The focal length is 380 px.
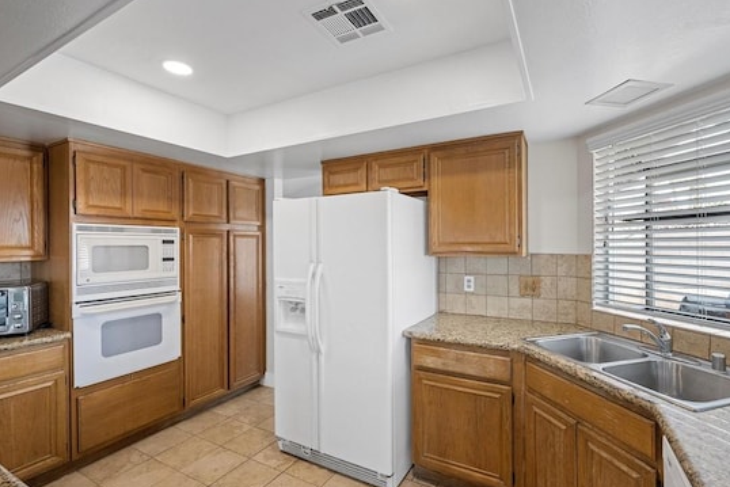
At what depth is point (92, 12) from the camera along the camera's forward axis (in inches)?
50.0

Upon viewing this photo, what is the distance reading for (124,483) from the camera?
242 cm

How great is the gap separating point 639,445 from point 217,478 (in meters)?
2.31

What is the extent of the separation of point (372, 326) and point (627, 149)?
1.76m

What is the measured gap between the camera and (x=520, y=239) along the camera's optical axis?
2.27 m

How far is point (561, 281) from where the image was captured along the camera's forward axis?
95.3 inches

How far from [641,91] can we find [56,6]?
225cm

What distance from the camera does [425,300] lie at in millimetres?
2630

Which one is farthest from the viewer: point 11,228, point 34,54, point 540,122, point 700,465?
point 11,228

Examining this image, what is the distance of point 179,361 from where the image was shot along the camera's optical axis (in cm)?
312

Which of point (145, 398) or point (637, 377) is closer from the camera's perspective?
point (637, 377)

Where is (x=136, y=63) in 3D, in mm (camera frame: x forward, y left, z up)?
(2092, 1197, 955)

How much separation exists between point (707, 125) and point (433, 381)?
1.87 meters

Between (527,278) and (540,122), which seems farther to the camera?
(527,278)

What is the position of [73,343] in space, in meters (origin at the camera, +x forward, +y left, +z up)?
(2.52, 1.81, -0.63)

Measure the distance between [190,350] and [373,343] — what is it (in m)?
1.78

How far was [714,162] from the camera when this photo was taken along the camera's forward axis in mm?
1606

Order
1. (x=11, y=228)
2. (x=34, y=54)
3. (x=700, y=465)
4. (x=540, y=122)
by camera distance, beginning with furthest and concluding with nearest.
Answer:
(x=11, y=228) > (x=540, y=122) > (x=34, y=54) > (x=700, y=465)

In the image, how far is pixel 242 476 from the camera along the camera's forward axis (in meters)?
2.43

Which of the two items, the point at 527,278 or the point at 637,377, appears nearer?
the point at 637,377

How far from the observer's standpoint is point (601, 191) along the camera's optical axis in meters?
2.24

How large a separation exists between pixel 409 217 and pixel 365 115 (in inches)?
26.3

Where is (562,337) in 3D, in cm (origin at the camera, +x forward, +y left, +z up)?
(208, -112, -53)
